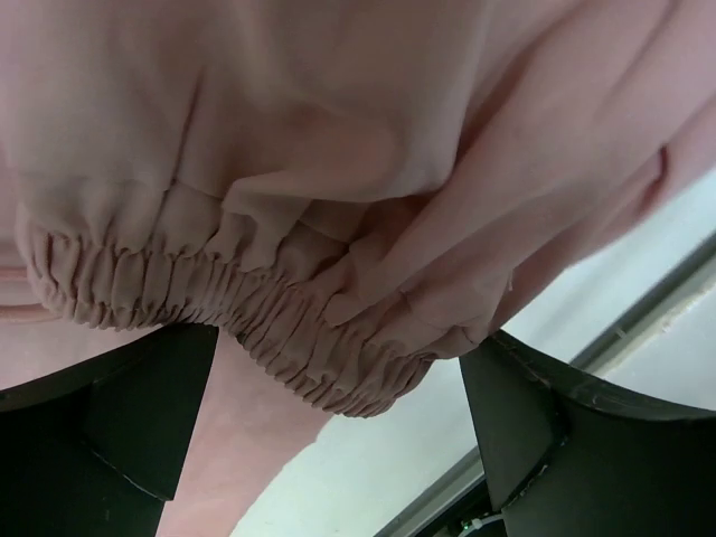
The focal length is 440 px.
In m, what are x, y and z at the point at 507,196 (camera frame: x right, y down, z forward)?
(0.036, -0.018, 0.102)

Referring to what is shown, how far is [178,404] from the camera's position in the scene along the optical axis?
0.120 meters

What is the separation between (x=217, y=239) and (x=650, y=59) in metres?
0.103

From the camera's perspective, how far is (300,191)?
99 millimetres

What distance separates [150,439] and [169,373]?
0.67 inches

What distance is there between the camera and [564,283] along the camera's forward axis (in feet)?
0.727

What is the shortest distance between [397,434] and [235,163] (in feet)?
0.746

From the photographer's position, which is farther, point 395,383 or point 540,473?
point 395,383

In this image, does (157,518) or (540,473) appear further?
(157,518)

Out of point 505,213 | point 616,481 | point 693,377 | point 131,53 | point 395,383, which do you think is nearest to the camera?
point 616,481

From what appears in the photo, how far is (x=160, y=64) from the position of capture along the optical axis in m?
0.086

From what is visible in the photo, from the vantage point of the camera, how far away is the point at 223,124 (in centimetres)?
9.4

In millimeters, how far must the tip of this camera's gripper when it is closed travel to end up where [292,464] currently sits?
161

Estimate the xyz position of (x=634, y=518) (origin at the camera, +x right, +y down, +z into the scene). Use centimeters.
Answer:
(4.0, 3.5, 6.1)

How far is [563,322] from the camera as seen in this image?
0.797ft

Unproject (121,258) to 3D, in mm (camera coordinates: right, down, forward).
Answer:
(-53, -3, 100)

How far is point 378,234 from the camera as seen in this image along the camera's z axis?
112mm

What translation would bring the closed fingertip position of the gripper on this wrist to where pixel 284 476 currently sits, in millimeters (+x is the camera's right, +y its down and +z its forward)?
(-38, 113, 128)

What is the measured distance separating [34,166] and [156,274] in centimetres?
3.3

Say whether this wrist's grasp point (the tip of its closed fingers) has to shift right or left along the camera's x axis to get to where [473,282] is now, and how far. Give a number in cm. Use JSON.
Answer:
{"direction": "right", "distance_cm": 3.6}

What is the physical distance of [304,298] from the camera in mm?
117

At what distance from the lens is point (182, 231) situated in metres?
0.100

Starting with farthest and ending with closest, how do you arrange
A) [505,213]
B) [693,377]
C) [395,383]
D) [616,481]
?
[693,377]
[395,383]
[505,213]
[616,481]

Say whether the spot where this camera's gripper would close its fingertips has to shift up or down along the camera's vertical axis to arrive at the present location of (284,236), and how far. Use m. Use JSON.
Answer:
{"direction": "up", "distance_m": 0.025}

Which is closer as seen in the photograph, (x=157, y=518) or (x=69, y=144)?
(x=69, y=144)

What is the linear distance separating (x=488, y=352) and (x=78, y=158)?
10.6 centimetres

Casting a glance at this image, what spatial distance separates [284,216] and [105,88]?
44mm
